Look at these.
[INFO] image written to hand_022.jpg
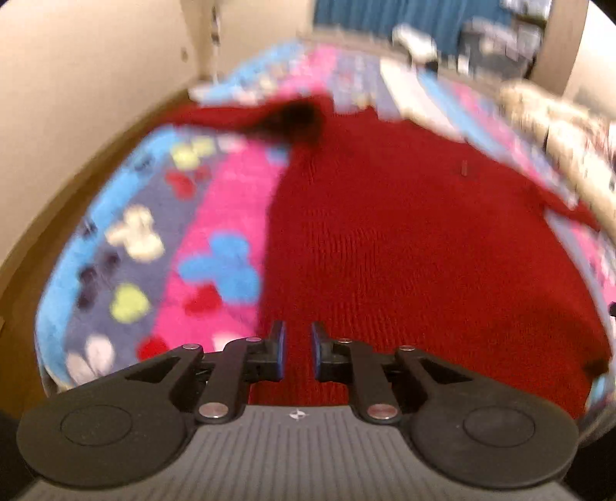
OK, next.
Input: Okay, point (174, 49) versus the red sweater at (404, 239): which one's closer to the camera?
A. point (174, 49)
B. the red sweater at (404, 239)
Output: B. the red sweater at (404, 239)
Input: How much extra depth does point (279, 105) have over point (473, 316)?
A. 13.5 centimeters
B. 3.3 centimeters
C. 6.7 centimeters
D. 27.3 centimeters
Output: A. 13.5 centimeters
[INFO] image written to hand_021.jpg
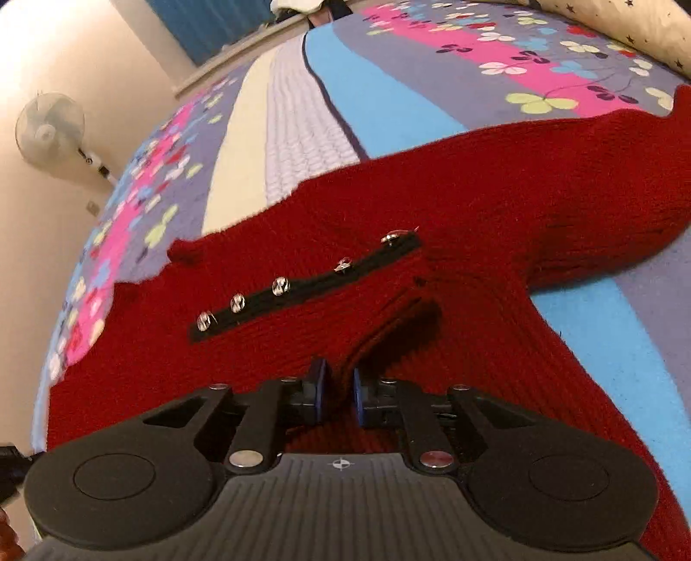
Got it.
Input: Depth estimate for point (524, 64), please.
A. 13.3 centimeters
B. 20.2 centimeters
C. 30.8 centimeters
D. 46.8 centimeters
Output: C. 30.8 centimeters
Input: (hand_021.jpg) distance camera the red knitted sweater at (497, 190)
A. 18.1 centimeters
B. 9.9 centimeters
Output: A. 18.1 centimeters
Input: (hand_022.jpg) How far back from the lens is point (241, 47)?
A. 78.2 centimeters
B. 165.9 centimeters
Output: B. 165.9 centimeters
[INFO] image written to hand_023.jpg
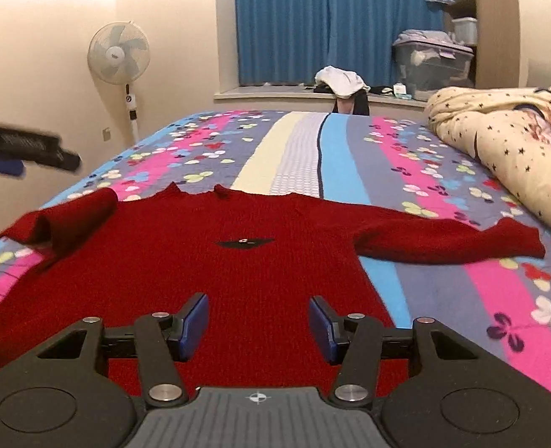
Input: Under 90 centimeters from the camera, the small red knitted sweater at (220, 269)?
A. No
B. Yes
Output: B. Yes
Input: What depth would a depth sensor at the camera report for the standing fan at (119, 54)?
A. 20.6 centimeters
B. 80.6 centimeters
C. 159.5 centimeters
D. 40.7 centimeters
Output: C. 159.5 centimeters
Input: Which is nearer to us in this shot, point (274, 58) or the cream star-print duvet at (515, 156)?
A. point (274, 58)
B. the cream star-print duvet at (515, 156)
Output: B. the cream star-print duvet at (515, 156)
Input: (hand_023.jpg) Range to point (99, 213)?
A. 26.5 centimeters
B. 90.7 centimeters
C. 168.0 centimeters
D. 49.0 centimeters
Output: D. 49.0 centimeters
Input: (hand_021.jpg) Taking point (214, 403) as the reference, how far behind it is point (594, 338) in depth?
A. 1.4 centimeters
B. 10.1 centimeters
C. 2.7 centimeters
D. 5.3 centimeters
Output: D. 5.3 centimeters
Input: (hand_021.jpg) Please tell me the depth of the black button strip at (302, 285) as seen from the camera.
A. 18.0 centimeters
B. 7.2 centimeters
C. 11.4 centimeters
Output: A. 18.0 centimeters
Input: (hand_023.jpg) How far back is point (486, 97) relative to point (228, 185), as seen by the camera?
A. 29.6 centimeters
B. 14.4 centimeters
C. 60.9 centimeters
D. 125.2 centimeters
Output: A. 29.6 centimeters
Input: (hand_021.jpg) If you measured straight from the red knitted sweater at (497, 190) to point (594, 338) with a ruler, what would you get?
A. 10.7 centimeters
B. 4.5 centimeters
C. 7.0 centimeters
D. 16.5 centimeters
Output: A. 10.7 centimeters
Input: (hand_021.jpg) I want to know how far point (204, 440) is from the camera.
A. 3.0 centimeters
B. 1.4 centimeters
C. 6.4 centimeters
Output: C. 6.4 centimeters
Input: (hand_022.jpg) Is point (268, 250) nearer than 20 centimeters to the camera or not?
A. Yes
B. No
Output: B. No
